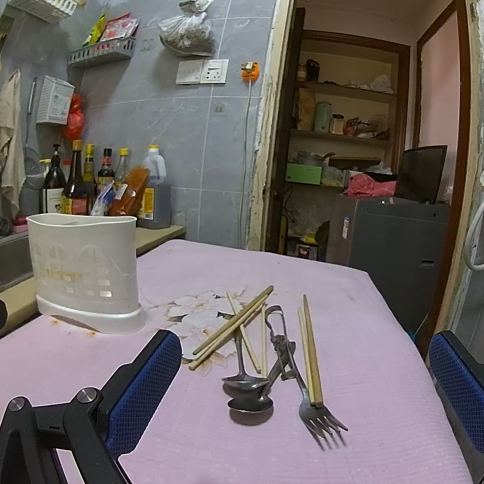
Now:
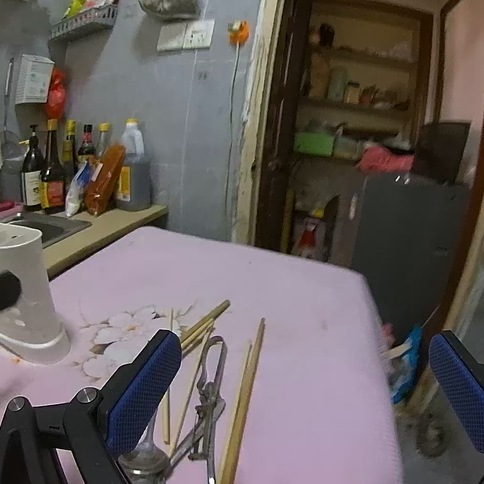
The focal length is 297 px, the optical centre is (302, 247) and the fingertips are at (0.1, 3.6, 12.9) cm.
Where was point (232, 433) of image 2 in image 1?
[309, 360]
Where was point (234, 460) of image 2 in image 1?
[318, 373]
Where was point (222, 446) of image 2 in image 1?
[304, 368]
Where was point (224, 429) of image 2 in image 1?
[302, 359]
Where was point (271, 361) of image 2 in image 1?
[319, 321]
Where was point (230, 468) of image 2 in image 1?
[317, 378]
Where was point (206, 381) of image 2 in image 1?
[274, 335]
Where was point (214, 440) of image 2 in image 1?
[296, 366]
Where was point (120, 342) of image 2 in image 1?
[193, 314]
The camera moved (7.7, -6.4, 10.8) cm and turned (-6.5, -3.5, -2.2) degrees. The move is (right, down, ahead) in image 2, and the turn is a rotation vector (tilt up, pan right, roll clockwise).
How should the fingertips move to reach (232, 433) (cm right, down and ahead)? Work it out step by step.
In image 1: (309, 360)
Lens distortion: too large to triangulate
Estimated depth ≈ 19.2 cm
Right of the camera ≈ -5.5 cm
Down from the camera ≈ 14.5 cm
Offset = (right, down, depth) - fingertips = (-5.5, 14.5, 19.2) - (0.1, 3.6, 12.9) = (-5.6, 10.9, 6.3) cm
If I closed now, would that point be between the fingertips? no
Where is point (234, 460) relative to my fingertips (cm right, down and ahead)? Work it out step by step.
In image 1: (318, 373)
Lens distortion: too large to triangulate
Estimated depth ≈ 16.9 cm
Right of the camera ≈ -4.9 cm
Down from the camera ≈ 15.4 cm
Offset = (right, down, depth) - fingertips = (-4.9, 15.4, 16.9) - (0.1, 3.6, 12.9) = (-5.0, 11.8, 4.0) cm
If I closed now, would that point be between the fingertips? no
